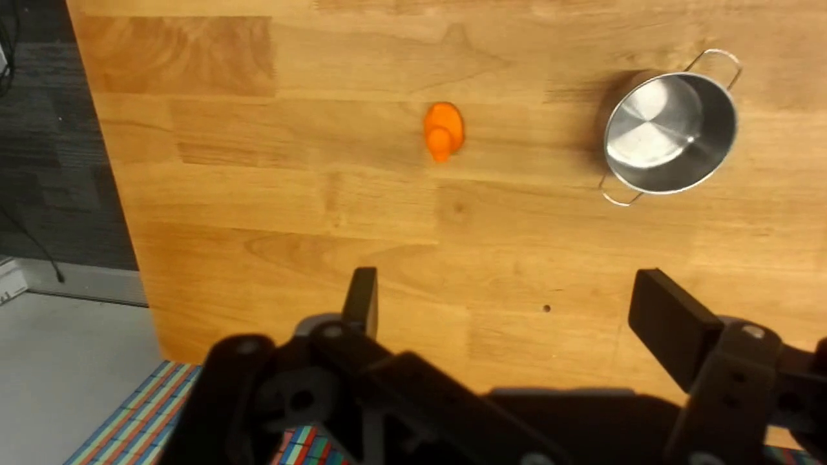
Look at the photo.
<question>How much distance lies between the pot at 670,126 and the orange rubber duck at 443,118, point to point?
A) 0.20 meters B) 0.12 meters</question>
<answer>A) 0.20 meters</answer>
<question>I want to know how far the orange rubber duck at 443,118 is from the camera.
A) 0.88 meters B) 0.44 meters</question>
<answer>B) 0.44 meters</answer>
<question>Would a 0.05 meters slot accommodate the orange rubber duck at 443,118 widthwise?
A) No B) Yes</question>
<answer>B) Yes</answer>
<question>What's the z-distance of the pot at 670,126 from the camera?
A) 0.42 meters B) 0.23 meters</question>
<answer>A) 0.42 meters</answer>
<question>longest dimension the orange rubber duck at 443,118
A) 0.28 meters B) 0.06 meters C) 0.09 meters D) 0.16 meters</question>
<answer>B) 0.06 meters</answer>
